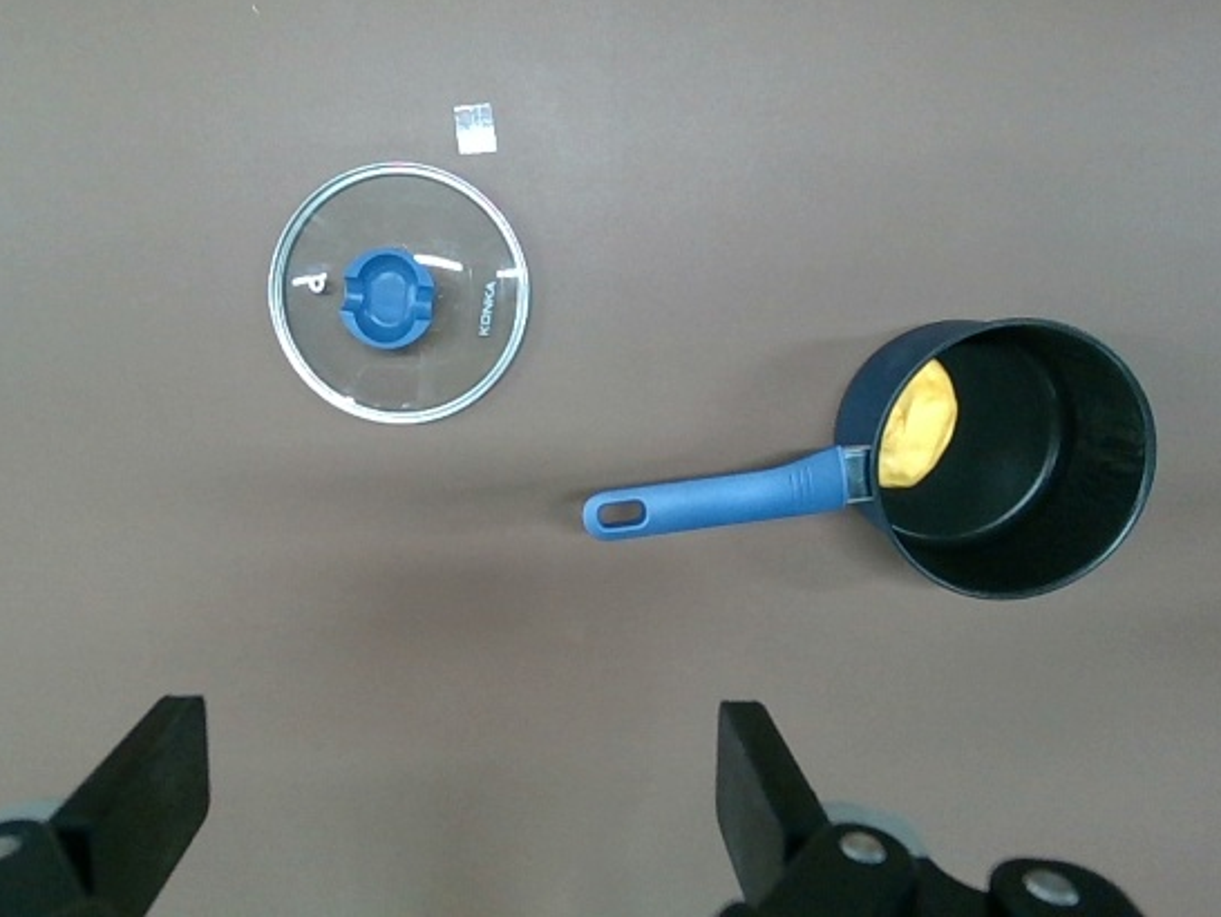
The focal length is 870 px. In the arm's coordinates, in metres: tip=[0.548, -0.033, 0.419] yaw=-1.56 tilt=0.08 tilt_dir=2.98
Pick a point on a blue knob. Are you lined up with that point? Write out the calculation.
Blue knob: at (387, 312)
Where the gripper would land: (514, 379)
Offset right in the picture: about -0.075 m
Offset up in the picture: about 0.051 m
Picture right, in the arm's axes = (cos(yaw), sin(yaw)) = (cos(-1.56), sin(-1.56)) = (0.011, -1.000)
Picture up, in the arm's axes = (-sin(yaw), cos(yaw)) = (1.000, 0.011)
Move = offset right * picture right + offset up * picture up = -0.075 * (0.011, -1.000) + 0.051 * (1.000, 0.011) = (0.050, 0.076) m
Goal = tip + move = (0.548, -0.033) + (0.050, 0.076) = (0.598, 0.043) m
Distance to move = sqrt(0.050^2 + 0.076^2) = 0.091 m
Lined up (within 0.02 m)? 0.091 >= 0.02, so no
